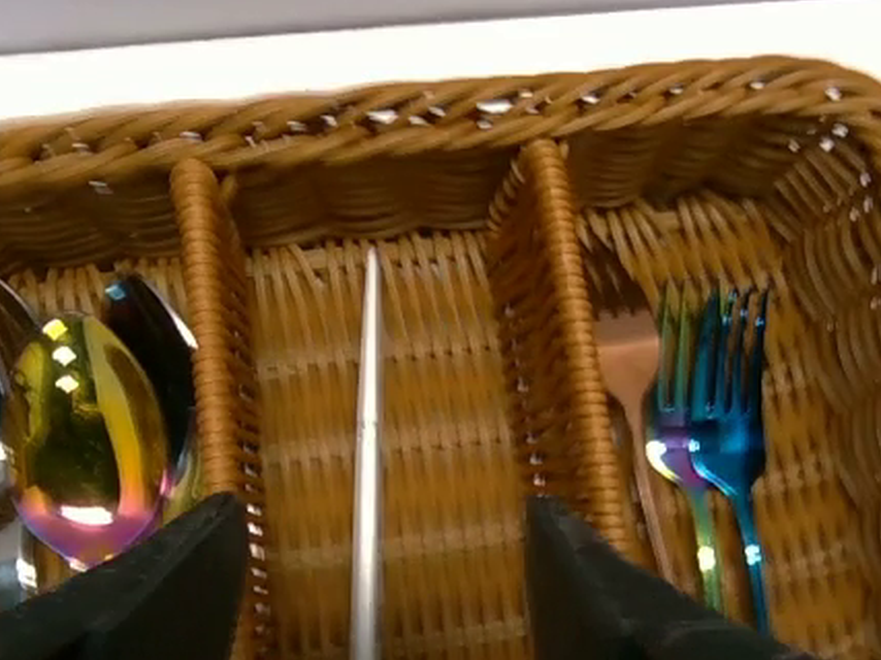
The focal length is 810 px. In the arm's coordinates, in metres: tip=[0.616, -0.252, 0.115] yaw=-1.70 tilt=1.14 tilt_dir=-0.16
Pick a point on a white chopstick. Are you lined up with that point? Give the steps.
White chopstick: at (368, 539)
Where the gripper would land if lowered vertically: (373, 551)
Gap right in the picture ≈ -0.002 m
Gap up in the picture ≈ 0.004 m
Picture right, in the arm's axes = (cos(yaw), sin(yaw)) = (cos(-1.70), sin(-1.70)) = (-0.129, -0.992)
Picture up, in the arm's axes = (-sin(yaw), cos(yaw)) = (0.992, -0.129)
Move = gap right * picture right + gap up * picture up = -0.002 * (-0.129, -0.992) + 0.004 * (0.992, -0.129) = (0.004, 0.001) m
Target = tip + move = (0.616, -0.252) + (0.004, 0.001) = (0.620, -0.251) m
Distance to move = sqrt(0.004^2 + 0.001^2) = 0.004 m
Lined up (within 0.02 m)? 0.004 < 0.02, so yes
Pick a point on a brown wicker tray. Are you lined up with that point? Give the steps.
Brown wicker tray: at (531, 104)
Where the gripper would land if lowered vertically: (373, 551)
Gap right in the picture ≈ 0.036 m
Gap up in the picture ≈ 0.108 m
Picture right, in the arm's axes = (cos(yaw), sin(yaw)) = (cos(-1.70), sin(-1.70)) = (-0.129, -0.992)
Picture up, in the arm's axes = (-sin(yaw), cos(yaw)) = (0.992, -0.129)
Move = gap right * picture right + gap up * picture up = 0.036 * (-0.129, -0.992) + 0.108 * (0.992, -0.129) = (0.102, -0.050) m
Target = tip + move = (0.616, -0.252) + (0.102, -0.050) = (0.718, -0.302) m
Distance to move = sqrt(0.102^2 + (-0.050)^2) = 0.114 m
Lined up (within 0.02 m)? 0.114 >= 0.02, so no
